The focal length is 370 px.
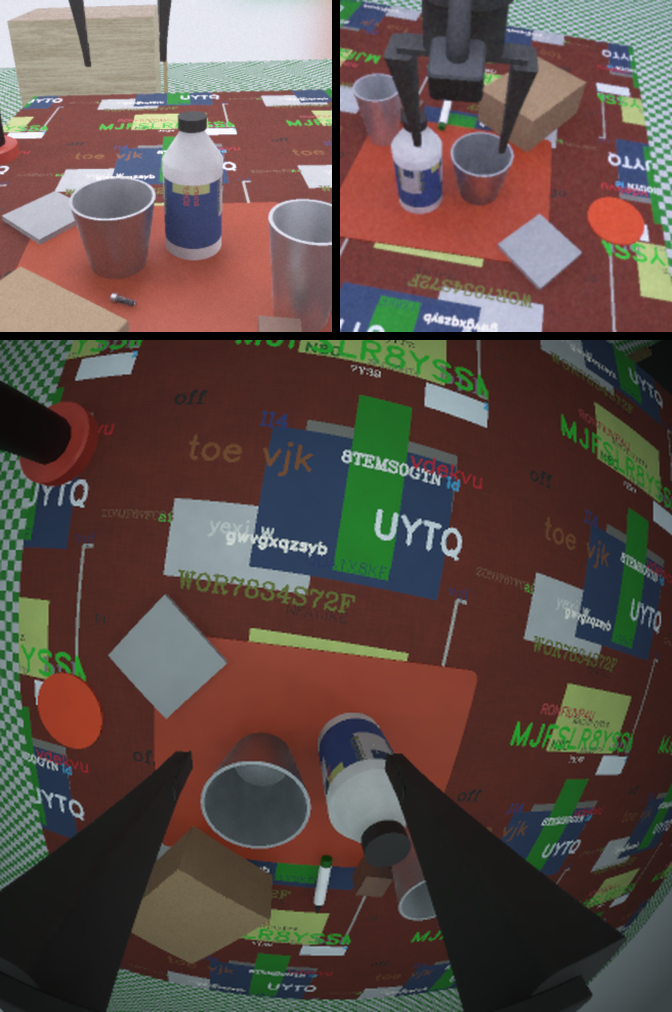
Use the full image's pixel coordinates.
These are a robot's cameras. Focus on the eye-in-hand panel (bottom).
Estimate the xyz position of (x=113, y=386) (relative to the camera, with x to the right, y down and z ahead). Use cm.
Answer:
(-21.1, -29.2, 23.1)

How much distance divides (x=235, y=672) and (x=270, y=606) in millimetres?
68

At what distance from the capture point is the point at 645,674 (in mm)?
401

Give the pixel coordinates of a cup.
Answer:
(257, 795)

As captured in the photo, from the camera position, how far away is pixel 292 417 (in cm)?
27.1

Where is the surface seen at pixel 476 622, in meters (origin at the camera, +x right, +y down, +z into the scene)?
(0.142, -0.052, 0.345)

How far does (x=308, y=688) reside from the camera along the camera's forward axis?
338 mm

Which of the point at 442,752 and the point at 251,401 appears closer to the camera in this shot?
the point at 251,401

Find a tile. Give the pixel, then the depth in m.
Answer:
[167,657], 0.305 m

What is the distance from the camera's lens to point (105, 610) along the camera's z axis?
29.4cm

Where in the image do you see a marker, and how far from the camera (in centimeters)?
[321,881], 39.1 centimeters

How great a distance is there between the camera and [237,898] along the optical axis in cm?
32.1

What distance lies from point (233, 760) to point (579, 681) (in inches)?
15.68

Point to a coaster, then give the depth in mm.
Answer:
[70,710], 311 mm

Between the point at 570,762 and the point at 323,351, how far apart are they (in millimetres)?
556

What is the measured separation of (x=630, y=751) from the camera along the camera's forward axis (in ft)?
1.425

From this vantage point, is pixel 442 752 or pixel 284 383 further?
pixel 442 752

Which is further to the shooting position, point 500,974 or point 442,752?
point 442,752

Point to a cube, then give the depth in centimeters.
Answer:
[372, 879], 37.3 centimeters

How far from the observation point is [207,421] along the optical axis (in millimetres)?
261

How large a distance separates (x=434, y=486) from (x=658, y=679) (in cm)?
45.4

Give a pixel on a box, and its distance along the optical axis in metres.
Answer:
[202,898], 0.309 metres

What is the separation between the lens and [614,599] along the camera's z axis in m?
0.362
